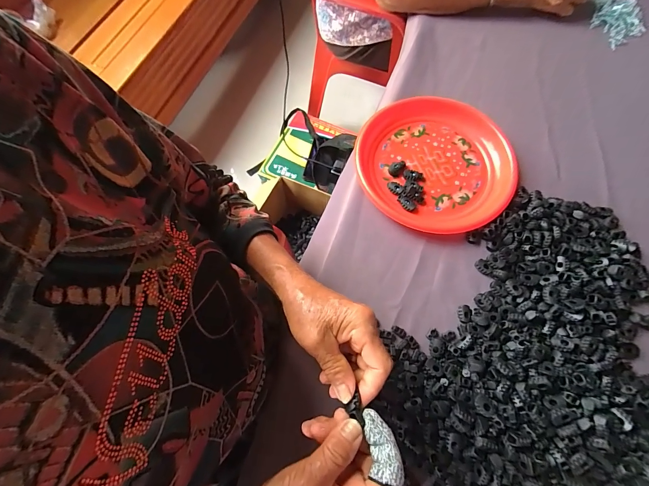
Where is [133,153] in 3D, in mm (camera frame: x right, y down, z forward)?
(-130, -61, 210)

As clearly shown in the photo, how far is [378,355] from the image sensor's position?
24.2 cm

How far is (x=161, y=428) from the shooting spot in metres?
0.199

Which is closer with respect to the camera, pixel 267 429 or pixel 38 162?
pixel 38 162

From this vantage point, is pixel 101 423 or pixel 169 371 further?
pixel 169 371

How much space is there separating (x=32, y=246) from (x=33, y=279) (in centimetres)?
1.6

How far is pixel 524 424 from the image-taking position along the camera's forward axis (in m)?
0.311

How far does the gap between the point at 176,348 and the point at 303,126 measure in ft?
3.158

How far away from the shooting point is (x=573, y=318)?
360mm

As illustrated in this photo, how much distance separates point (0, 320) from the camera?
0.411 feet

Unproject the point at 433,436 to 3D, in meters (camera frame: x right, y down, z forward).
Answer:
(0.120, 0.214, 0.337)

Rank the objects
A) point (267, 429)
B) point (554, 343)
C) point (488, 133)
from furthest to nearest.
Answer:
point (488, 133)
point (267, 429)
point (554, 343)

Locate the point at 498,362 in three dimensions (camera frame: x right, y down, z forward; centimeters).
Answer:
(19.2, 13.2, 33.8)

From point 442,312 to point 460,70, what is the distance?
1.446ft

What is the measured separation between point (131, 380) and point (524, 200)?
48.3 cm

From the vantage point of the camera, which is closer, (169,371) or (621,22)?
(169,371)

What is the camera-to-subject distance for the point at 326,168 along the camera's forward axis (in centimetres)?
93.2

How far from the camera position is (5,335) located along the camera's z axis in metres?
0.126

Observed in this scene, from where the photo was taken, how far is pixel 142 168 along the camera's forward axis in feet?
0.710

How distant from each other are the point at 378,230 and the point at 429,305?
0.386ft

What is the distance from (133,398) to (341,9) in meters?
0.852

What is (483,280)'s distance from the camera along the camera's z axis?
40.0 cm

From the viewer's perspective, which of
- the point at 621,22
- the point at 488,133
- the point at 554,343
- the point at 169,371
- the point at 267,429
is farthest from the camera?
the point at 621,22
